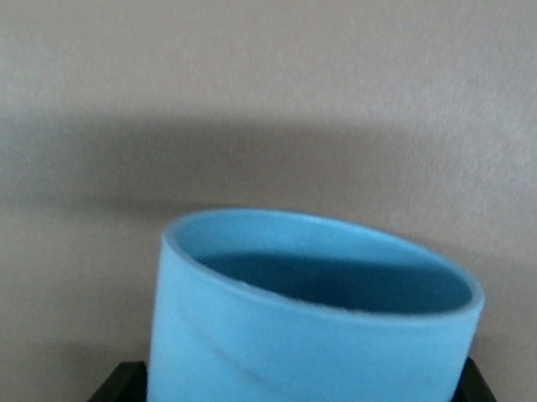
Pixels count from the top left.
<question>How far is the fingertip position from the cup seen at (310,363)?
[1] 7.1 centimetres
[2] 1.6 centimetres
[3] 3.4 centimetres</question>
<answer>1</answer>
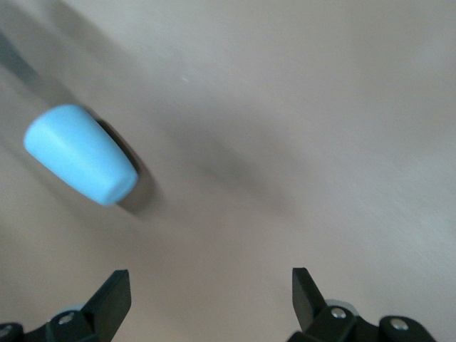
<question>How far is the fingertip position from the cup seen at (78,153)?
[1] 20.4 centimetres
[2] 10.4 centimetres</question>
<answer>1</answer>
